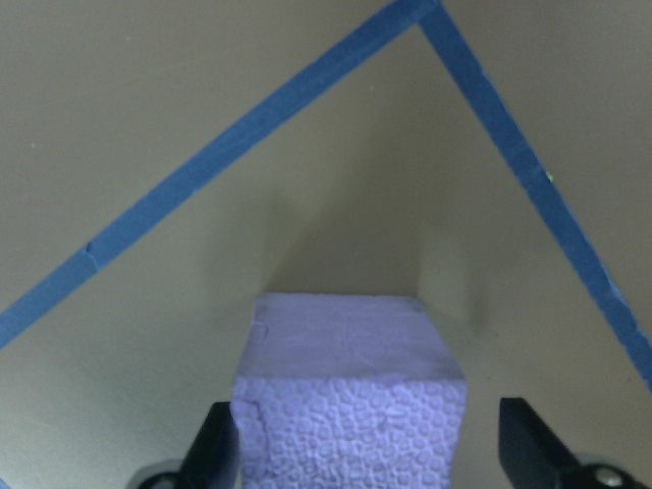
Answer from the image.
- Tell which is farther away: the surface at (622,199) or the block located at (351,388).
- The surface at (622,199)
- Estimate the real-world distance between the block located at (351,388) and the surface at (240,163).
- 8.7cm
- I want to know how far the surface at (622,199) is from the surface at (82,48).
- 19.5cm
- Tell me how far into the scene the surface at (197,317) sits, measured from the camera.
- 17.6cm
